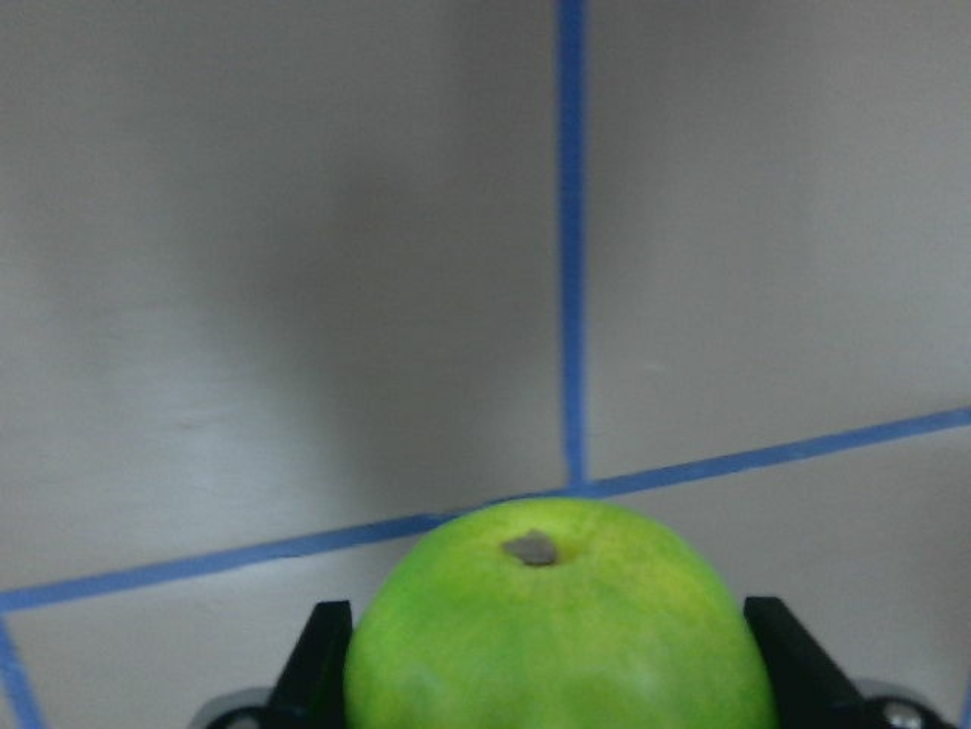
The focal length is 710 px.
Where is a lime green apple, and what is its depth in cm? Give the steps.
Pixel: (537, 614)
Edge pixels: (363, 613), (741, 613)
Size in the image = 741 - 363 = 378 px
Physical size: about 7.5 cm
Depth = focal length * physical size / size in the image = 710 * 7.5 / 378 = 14.1 cm
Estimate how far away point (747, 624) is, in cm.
14.0
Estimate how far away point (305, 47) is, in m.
0.227
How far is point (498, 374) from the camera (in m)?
0.287
